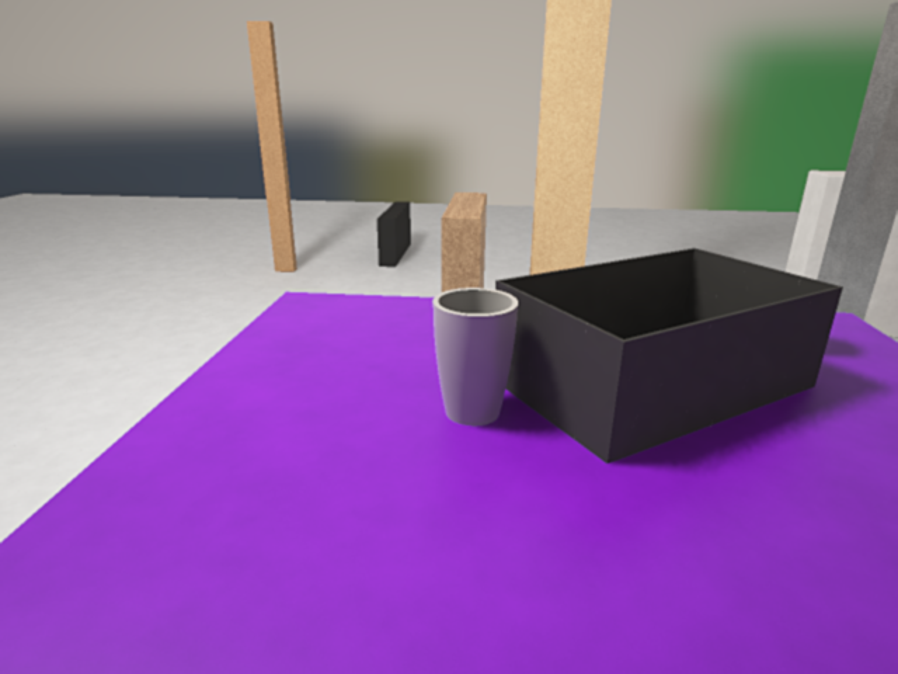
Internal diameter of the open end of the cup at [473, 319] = 5.3 cm
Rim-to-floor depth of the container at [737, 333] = 8.6 cm
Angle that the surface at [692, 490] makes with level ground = 0°
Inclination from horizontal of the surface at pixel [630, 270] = 90°
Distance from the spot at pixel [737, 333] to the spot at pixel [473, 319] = 18.7 cm
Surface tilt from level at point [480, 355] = 85°
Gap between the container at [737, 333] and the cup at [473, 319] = 1.3 cm
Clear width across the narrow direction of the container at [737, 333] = 13.7 cm
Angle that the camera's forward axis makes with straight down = 67°
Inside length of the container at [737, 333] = 22.9 cm
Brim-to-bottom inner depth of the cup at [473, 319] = 8.3 cm
